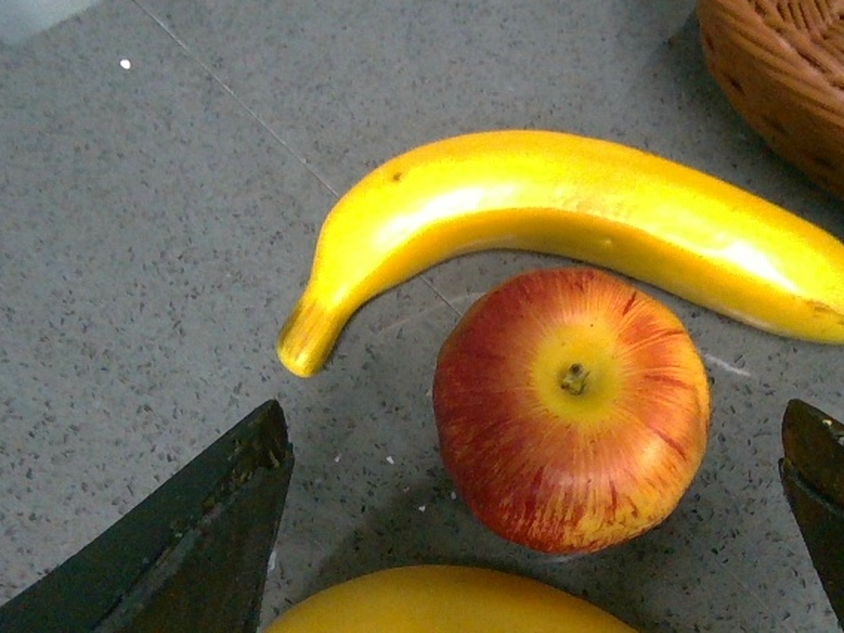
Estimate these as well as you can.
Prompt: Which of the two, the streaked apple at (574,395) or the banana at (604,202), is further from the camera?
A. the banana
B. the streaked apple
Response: A. the banana

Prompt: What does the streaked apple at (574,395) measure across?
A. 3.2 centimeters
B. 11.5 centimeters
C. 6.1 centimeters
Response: C. 6.1 centimeters

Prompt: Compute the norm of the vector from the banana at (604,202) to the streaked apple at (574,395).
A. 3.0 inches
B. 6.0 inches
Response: A. 3.0 inches

